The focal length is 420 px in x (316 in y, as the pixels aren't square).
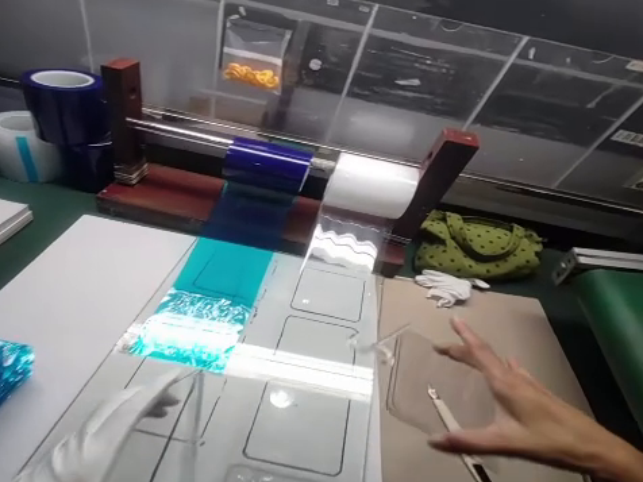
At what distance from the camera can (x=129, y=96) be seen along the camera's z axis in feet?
1.967

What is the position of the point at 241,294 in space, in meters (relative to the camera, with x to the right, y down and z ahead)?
(-0.126, 0.110, 0.662)

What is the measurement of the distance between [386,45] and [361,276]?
1.620 ft

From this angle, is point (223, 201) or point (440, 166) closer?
point (440, 166)

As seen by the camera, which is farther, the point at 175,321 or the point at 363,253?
the point at 363,253

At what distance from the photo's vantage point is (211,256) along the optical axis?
0.686 metres

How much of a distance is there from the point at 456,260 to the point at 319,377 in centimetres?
37.1

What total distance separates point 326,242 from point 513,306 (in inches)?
15.32

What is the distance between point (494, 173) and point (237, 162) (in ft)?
1.575

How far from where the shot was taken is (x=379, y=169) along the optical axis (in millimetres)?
663

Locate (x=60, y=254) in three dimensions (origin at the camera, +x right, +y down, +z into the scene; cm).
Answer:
(-93.3, 6.1, 147.1)

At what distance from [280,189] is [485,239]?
443 millimetres

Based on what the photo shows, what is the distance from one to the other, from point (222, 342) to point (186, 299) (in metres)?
0.103

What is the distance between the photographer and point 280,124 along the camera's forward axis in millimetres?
758

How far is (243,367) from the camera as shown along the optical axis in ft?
1.894

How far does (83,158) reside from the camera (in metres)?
0.758

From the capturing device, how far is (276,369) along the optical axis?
1.919 ft

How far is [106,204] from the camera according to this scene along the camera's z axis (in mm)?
716

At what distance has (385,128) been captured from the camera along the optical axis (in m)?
0.815

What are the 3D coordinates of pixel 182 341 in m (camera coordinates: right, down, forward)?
(-0.191, 0.182, 0.585)
